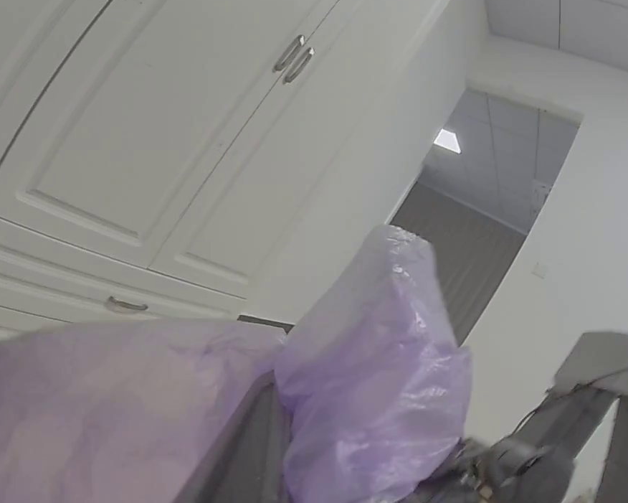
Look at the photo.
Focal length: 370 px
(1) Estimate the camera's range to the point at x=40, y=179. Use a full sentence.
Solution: The depth of the point at x=40, y=179 is 0.54 meters.
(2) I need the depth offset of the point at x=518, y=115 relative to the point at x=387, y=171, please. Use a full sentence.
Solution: The point at x=518, y=115 sits deeper in the scene than the point at x=387, y=171, by 0.90 meters.
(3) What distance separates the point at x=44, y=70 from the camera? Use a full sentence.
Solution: The point at x=44, y=70 appears at a camera distance of 0.45 meters.
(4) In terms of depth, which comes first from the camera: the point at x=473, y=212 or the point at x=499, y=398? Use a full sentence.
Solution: Measured from the camera, the closer of the point at x=473, y=212 and the point at x=499, y=398 is the point at x=499, y=398.
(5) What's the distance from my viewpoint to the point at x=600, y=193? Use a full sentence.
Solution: Seen from the camera, the point at x=600, y=193 lies at a depth of 1.99 meters.
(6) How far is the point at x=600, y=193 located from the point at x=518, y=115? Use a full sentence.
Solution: Between the point at x=600, y=193 and the point at x=518, y=115, the distance is 1.77 meters.
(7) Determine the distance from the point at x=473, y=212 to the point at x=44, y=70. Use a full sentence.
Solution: A straight line from the point at x=473, y=212 to the point at x=44, y=70 would be 7.16 meters long.
